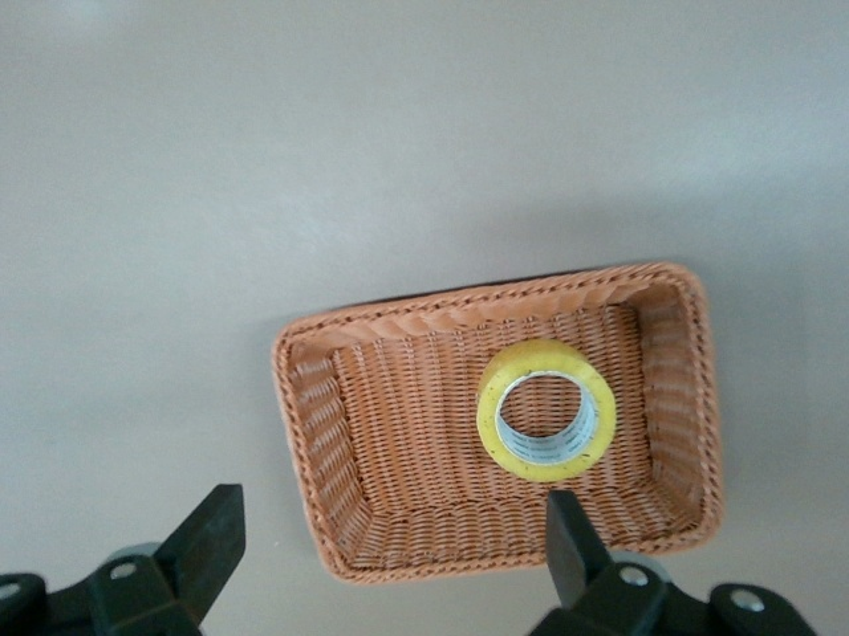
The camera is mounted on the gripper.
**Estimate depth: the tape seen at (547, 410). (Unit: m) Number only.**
0.477

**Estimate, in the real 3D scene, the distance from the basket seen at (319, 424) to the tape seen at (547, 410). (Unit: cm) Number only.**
20.8

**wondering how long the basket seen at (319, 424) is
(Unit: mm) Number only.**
347

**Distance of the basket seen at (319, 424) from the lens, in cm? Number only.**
45.3

